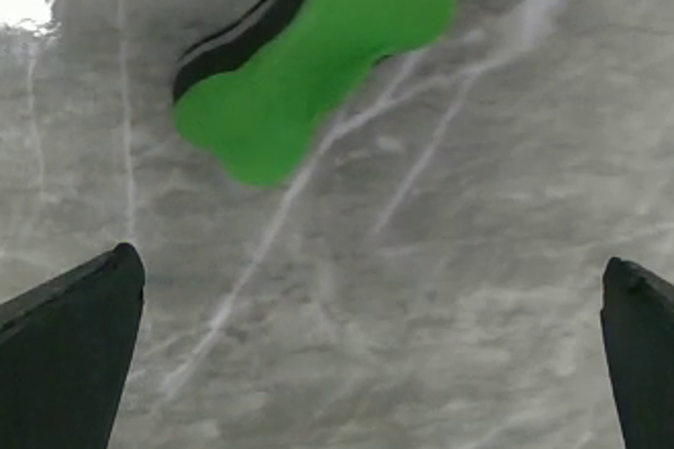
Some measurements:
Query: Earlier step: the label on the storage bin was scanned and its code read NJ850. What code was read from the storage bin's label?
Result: NJ850
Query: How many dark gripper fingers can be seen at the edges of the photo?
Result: Two fingers
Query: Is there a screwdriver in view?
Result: No, there is no screwdriver in view.
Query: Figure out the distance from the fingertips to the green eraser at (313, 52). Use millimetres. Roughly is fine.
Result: ~69mm
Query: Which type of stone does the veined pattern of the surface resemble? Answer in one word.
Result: Marble
